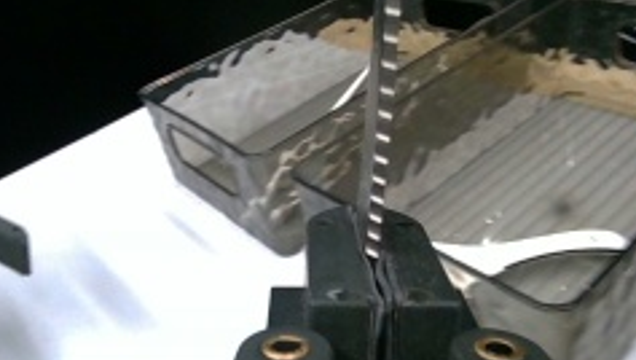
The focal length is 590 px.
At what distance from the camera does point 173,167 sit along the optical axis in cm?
44.7

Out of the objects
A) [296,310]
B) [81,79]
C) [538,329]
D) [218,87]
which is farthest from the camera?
[81,79]

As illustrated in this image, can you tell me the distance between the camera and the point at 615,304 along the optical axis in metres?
0.22

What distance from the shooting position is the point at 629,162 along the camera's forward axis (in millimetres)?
366

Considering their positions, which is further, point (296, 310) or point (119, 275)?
point (119, 275)

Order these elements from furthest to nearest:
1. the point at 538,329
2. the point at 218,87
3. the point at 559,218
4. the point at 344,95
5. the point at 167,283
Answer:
the point at 344,95 > the point at 218,87 > the point at 167,283 > the point at 559,218 > the point at 538,329

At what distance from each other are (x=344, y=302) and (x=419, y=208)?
0.30m

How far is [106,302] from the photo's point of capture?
36.1cm

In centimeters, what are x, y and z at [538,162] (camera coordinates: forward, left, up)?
(38.5, -14.3, 1.1)

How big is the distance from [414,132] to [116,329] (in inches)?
8.36

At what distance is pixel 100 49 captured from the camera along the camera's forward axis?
41.33 inches

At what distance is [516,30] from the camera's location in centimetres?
39.3

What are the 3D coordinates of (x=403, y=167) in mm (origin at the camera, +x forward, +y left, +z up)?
(356, -52, 7)

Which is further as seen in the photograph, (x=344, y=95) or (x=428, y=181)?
(x=344, y=95)

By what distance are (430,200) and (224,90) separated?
0.19m

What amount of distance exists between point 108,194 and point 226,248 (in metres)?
0.14

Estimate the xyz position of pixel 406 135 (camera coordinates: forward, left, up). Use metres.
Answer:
(0.347, -0.052, 0.026)

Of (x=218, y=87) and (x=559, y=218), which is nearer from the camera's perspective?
(x=559, y=218)

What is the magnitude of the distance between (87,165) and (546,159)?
0.38 m

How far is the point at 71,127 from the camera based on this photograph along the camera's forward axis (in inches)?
41.36

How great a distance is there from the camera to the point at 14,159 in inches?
39.44

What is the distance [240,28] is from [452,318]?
122.8 cm

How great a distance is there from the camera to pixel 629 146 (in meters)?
0.38
